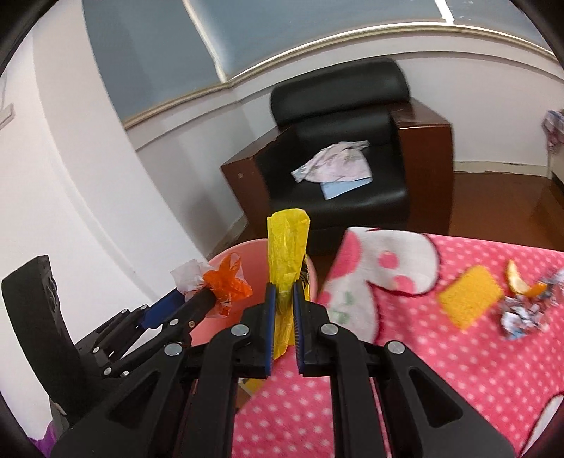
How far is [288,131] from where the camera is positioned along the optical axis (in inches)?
41.72

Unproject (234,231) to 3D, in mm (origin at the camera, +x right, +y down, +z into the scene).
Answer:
(-328, -6, 1450)

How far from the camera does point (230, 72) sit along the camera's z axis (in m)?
1.250

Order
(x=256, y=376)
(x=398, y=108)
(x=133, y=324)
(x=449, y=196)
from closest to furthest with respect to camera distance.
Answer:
(x=256, y=376) < (x=133, y=324) < (x=449, y=196) < (x=398, y=108)

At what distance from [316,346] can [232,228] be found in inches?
55.83

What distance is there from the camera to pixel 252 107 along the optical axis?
4.640 ft

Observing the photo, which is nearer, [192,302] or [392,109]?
[192,302]

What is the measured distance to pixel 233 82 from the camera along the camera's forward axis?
126.4 cm

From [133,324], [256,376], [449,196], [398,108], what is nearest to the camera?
[256,376]

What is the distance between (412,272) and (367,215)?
1.624 ft

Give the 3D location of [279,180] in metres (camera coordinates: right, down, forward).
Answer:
(-0.015, -0.233, 0.957)

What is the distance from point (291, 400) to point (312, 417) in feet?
0.104

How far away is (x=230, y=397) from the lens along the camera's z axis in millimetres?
47

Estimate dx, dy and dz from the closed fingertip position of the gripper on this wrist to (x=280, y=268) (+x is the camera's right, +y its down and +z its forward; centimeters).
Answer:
(-0.3, -1.4, 0.1)

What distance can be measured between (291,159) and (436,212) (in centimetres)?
71.9

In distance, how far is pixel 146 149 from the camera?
0.890 m

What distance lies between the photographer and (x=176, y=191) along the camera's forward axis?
1088 mm

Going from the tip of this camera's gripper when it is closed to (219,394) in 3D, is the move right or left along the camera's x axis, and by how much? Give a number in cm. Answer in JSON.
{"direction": "left", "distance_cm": 1.9}

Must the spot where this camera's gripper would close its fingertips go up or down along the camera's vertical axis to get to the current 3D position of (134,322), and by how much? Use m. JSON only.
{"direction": "down", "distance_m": 0.040}

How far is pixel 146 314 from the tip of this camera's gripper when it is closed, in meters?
0.123

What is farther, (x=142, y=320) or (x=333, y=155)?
(x=333, y=155)

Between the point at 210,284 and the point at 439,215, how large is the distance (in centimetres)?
79.6

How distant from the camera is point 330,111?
104.6 centimetres

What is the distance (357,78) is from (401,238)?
3.415ft

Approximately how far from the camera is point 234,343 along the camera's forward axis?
7.1 centimetres

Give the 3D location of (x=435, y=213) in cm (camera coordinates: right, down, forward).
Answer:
(55.3, -6.7, 64.4)

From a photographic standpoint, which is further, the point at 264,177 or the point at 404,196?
the point at 264,177
